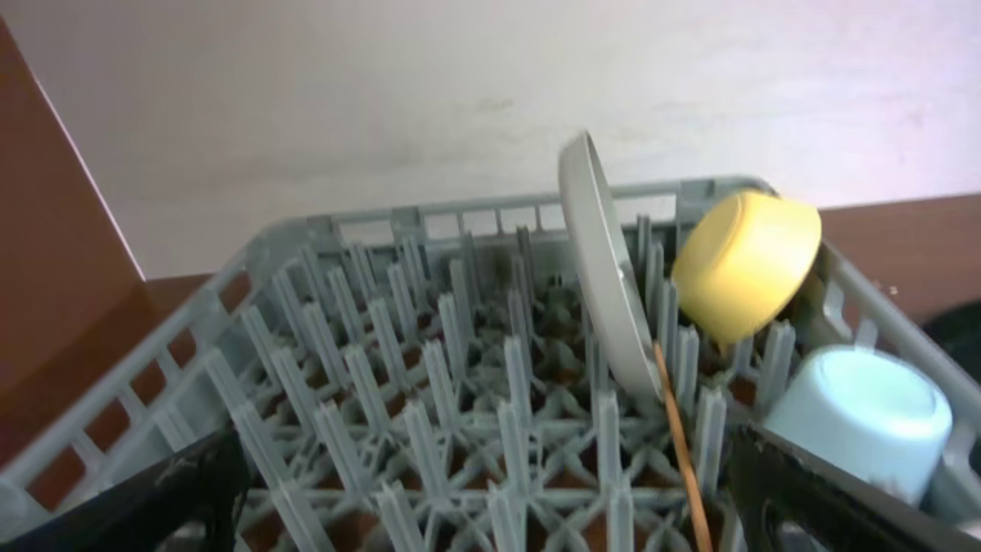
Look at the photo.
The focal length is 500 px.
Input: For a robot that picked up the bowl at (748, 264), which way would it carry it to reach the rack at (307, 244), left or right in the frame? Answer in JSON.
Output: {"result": "left"}
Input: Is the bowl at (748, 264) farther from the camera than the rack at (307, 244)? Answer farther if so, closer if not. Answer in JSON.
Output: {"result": "closer"}
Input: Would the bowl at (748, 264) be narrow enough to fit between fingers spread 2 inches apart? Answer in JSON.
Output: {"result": false}
